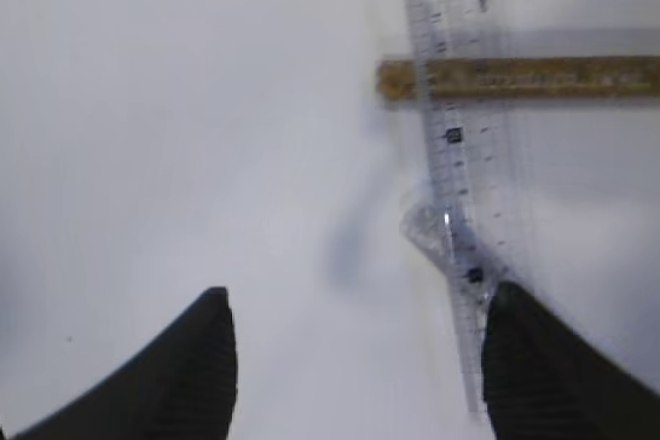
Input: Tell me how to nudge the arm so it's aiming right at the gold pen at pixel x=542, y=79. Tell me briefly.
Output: 6.5 centimeters right and 2.0 centimeters up.
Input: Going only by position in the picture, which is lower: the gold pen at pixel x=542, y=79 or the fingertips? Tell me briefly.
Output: In the picture, the fingertips appear lower than the gold pen at pixel x=542, y=79.
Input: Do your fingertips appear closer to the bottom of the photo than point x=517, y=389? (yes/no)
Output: No.
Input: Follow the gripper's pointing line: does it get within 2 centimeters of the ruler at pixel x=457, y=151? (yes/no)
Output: no
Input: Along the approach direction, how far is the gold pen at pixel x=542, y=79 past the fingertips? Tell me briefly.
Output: About 9.7 centimeters.
